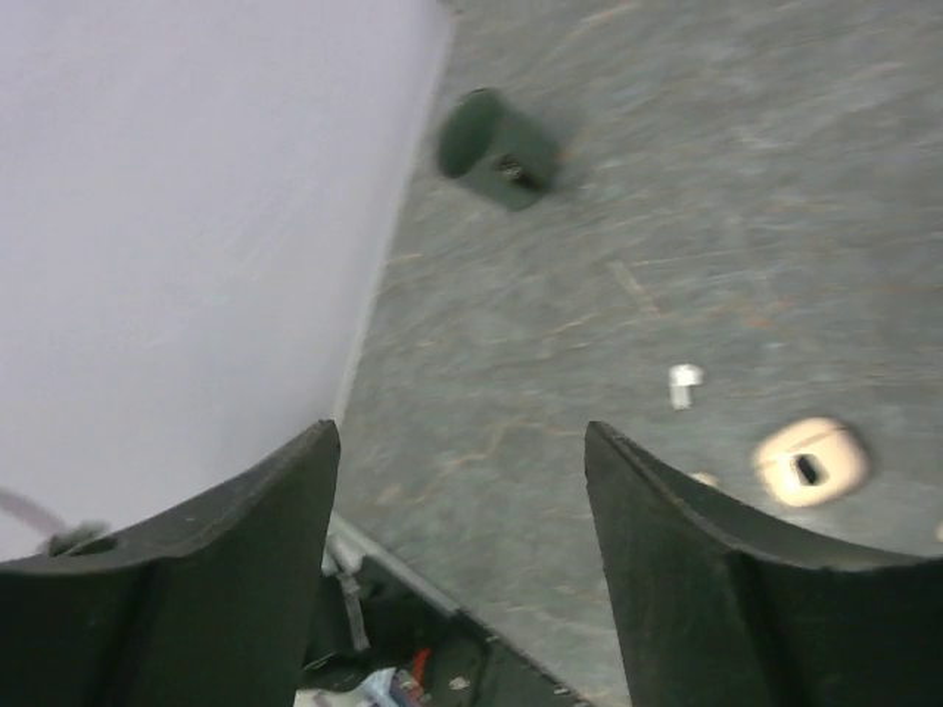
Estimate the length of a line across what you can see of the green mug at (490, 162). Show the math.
Actual size ≈ 8.2 cm
Edges: (470, 189), (527, 117)
Size in the image = √((527 − 470)² + (189 − 117)²) = 92 px
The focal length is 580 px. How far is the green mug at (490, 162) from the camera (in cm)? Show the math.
Distance = focal length × actual size / size in the image = 580 × 8.2 / 92 = 51.7 cm
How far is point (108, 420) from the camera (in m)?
0.634
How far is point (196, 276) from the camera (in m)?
0.670
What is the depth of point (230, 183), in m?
0.676
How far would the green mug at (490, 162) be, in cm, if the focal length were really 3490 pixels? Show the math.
Distance = focal length × actual size / size in the image = 3490 × 8.2 / 92 = 311.1 cm
